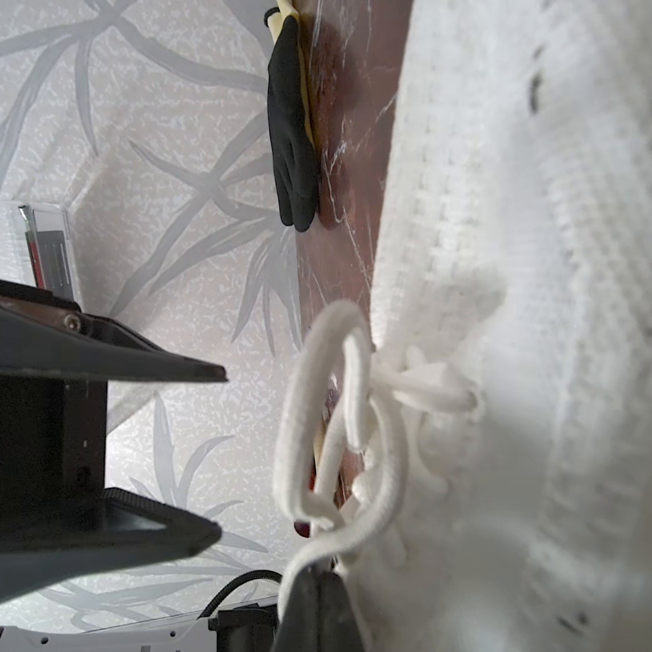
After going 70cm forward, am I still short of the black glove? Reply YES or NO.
NO

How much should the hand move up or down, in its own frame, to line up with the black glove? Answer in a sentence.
Nudge it 8.2cm up.

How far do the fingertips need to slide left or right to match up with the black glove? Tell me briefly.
Close to 1.3cm to the left.

